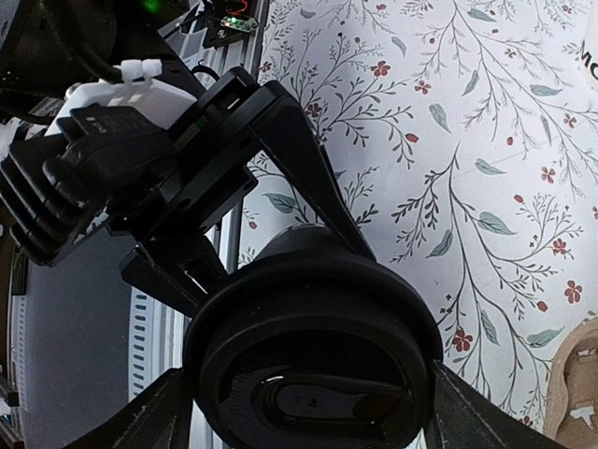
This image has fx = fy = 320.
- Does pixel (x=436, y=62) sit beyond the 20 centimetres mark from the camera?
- Yes.
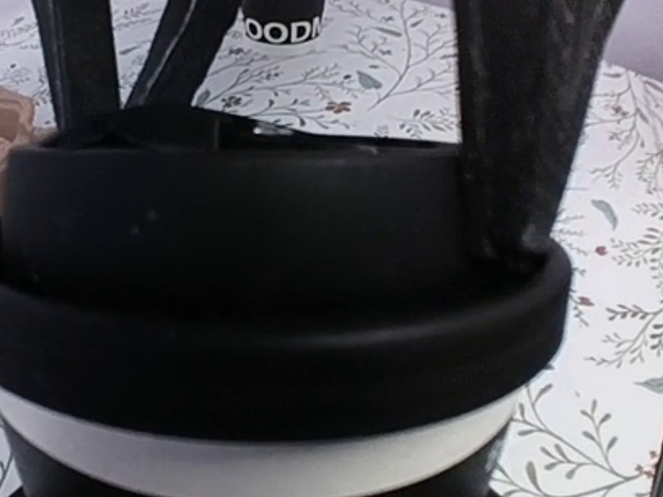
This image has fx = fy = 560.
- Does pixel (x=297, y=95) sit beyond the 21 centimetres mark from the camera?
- Yes.
